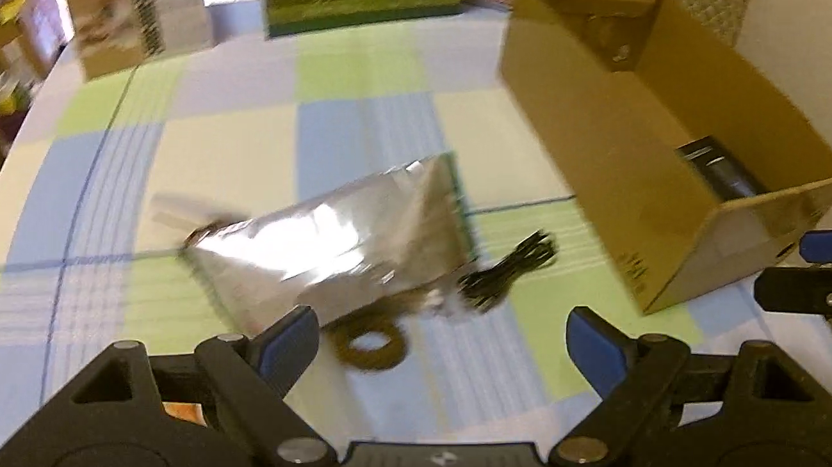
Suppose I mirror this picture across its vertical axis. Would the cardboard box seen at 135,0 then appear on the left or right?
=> Right.
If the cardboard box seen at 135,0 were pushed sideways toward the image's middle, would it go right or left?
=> Right.
